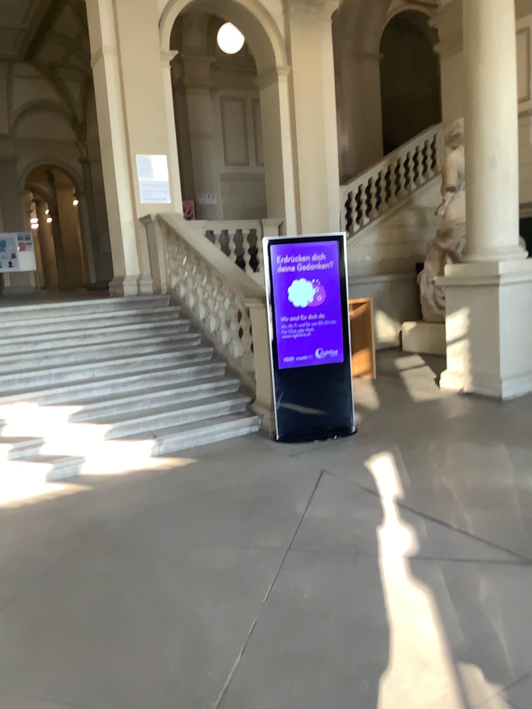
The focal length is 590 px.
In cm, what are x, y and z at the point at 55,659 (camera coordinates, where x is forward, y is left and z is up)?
(240, 86, -128)

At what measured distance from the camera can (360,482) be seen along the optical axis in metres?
4.12

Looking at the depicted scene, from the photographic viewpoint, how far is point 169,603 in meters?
2.74

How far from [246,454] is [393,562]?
2138 millimetres

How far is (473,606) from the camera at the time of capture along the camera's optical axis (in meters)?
2.57

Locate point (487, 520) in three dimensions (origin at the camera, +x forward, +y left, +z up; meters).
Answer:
(3.39, -1.29, -1.01)

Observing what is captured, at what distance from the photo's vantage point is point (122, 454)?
4977 mm

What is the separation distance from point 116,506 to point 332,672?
2.15 meters

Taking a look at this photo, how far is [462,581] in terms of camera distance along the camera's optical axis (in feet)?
9.10

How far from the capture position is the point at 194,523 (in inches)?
142

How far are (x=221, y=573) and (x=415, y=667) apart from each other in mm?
1105

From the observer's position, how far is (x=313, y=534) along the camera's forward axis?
132 inches

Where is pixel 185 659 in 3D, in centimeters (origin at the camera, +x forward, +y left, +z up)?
(236, 32, -126)

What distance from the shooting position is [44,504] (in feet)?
13.5

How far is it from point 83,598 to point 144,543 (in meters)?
0.59

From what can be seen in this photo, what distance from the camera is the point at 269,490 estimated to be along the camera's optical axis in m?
4.08
